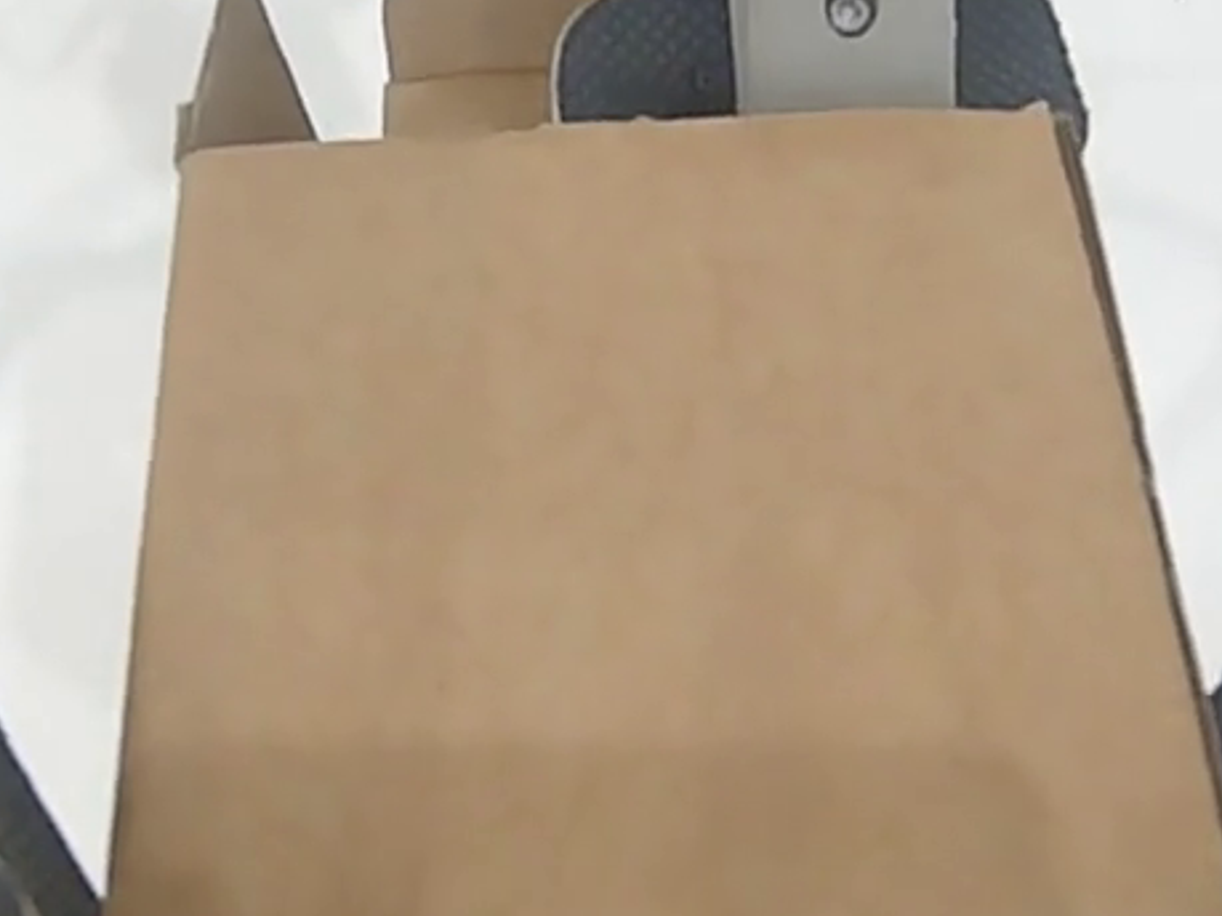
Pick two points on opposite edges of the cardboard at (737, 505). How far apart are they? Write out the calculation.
True size ≈ 8.0 cm
Edge pixels: (143, 540), (1145, 482)
Apparent size = √((1145 - 143)² + (540 - 482)²) = 1004 px
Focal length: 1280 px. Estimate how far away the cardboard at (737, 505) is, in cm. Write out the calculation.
Distance from the camera = focal length · true size / apparent size = 1280 · 8.0 / 1004 = 10.2 cm
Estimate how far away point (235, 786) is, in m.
0.09
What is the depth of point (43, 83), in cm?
23.1
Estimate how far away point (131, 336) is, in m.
0.21
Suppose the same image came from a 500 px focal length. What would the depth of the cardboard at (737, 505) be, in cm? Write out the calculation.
Distance from the camera = focal length · true size / apparent size = 500 · 8.0 / 1004 = 4.0 cm
